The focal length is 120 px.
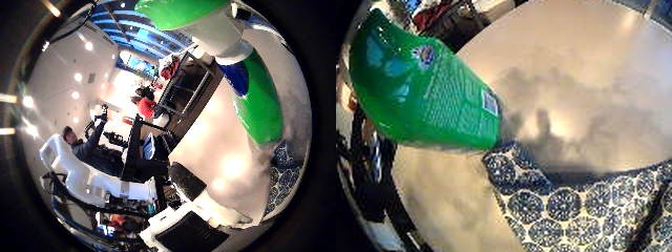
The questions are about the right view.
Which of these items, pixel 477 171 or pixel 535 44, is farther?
pixel 535 44

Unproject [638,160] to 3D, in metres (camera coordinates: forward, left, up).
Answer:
(0.095, -0.178, -0.057)

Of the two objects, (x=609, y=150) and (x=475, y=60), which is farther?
(x=475, y=60)

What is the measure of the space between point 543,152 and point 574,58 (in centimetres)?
17.7

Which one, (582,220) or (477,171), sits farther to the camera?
(477,171)

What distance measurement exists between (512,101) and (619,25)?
0.347 m

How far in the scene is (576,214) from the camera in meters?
0.101

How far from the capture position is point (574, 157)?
0.457ft

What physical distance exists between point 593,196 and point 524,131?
0.125 metres

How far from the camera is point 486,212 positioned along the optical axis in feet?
0.564

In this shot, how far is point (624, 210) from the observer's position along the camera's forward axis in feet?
0.275

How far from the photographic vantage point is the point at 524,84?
200mm

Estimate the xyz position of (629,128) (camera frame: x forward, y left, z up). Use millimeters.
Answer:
(112, -174, -8)

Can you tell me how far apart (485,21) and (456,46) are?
53.3 centimetres

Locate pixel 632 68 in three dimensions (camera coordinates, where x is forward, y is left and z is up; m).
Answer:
(0.122, -0.226, 0.108)

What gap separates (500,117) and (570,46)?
7.75 inches

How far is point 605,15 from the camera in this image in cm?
17.0

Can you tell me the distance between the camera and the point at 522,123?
0.597ft

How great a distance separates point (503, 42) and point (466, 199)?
32.4 cm

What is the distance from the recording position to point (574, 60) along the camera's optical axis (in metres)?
0.175

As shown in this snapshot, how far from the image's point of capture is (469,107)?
123mm
